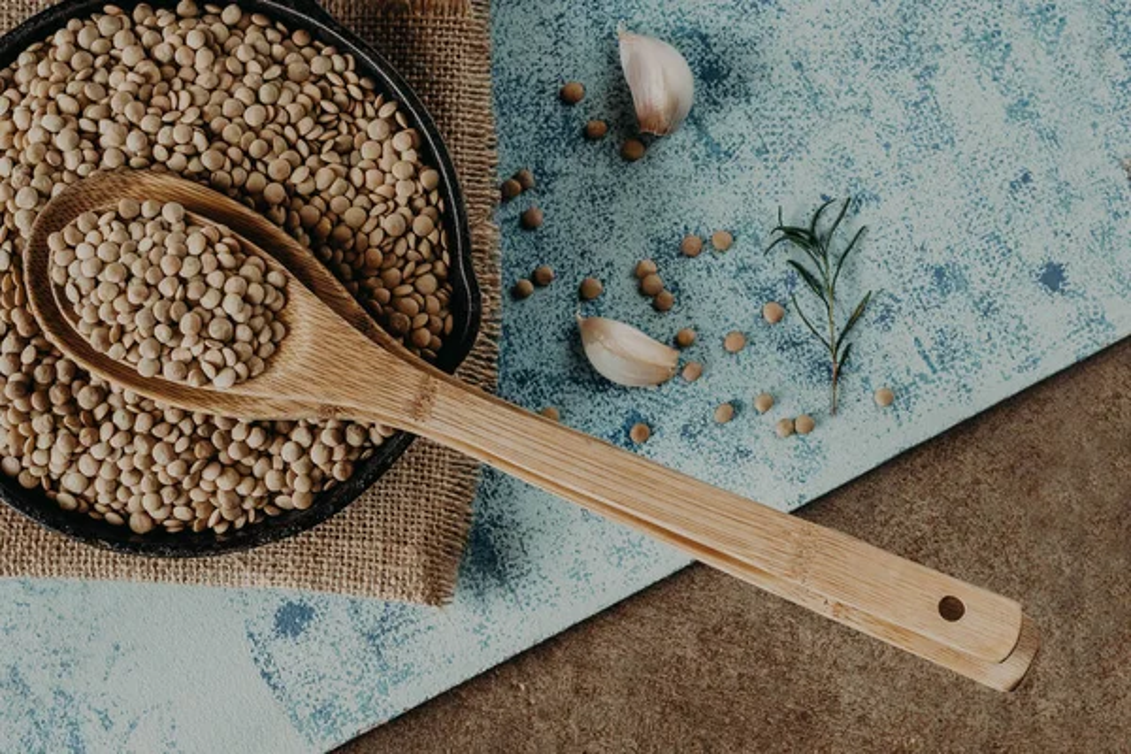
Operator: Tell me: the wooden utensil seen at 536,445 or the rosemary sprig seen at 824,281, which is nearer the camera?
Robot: the wooden utensil
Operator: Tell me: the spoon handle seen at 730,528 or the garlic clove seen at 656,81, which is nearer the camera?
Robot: the spoon handle
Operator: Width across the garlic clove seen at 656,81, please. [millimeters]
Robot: 20 mm
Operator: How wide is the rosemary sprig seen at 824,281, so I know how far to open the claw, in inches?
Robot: 1.0 in
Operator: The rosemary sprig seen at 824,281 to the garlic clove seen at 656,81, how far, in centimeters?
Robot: 8.6 cm
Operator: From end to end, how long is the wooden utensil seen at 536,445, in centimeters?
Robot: 28.5 cm
